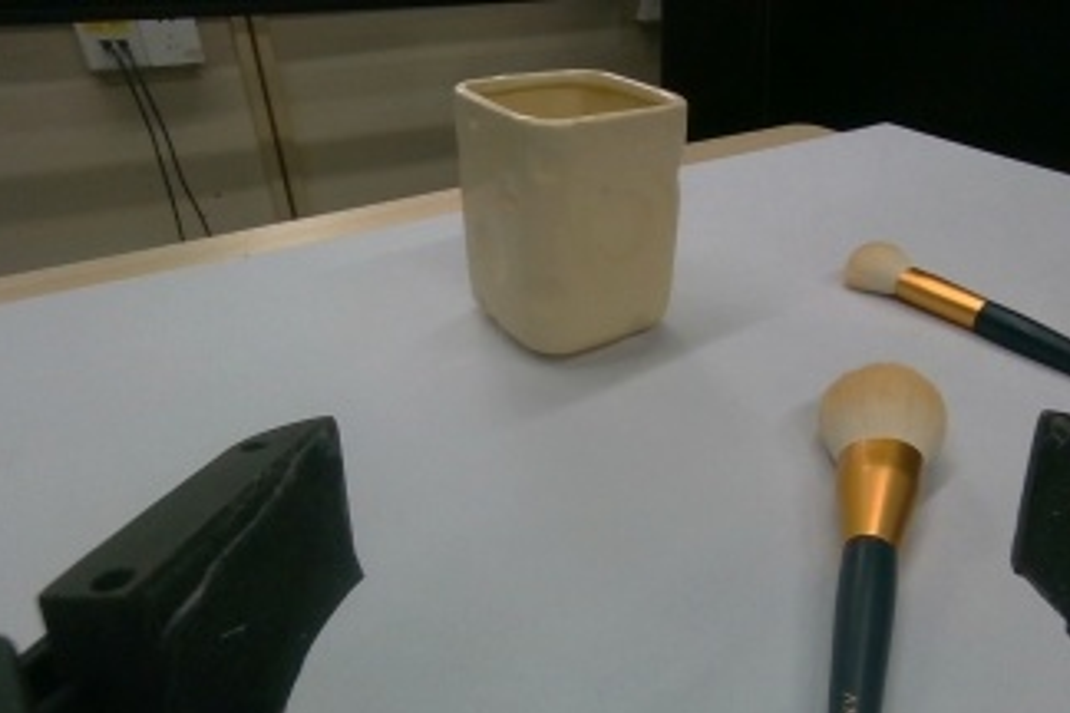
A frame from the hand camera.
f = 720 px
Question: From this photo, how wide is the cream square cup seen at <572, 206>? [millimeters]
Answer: Something like 97 millimeters.

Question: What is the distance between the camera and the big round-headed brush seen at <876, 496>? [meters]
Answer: Somewhere near 0.233 meters.

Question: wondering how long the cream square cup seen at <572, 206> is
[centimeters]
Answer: I'd guess 13.8 centimeters.

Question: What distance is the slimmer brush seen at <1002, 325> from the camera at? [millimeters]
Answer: 352 millimeters, roughly.

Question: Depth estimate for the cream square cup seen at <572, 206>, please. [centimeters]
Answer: Maybe 28.6 centimeters.

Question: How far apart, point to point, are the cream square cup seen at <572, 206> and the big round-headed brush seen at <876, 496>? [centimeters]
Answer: The distance is about 15.8 centimeters.

